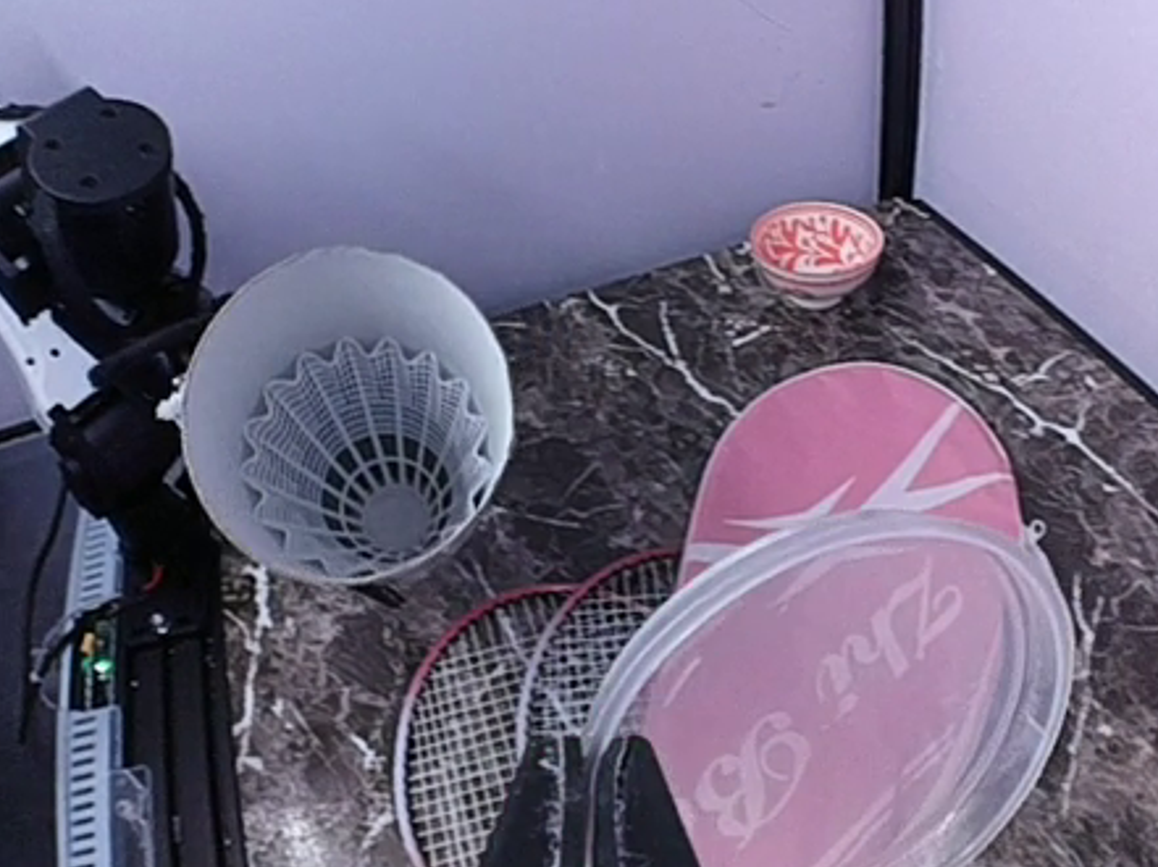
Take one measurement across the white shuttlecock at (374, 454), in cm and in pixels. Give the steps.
Real span ≈ 5.1 cm
Opposite edges: (258, 493), (482, 419)
Span in pixels = √((482 − 258)² + (493 − 419)²) = 236 px
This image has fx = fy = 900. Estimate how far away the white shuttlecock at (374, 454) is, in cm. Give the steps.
Distance from the camera = focal length × real span / span in pixels = 900 × 5.1 / 236 = 19.4 cm
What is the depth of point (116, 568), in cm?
60.0
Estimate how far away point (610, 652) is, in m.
0.512
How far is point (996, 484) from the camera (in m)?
0.552
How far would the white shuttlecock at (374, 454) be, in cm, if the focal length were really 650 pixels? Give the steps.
Distance from the camera = focal length × real span / span in pixels = 650 × 5.1 / 236 = 14.0 cm
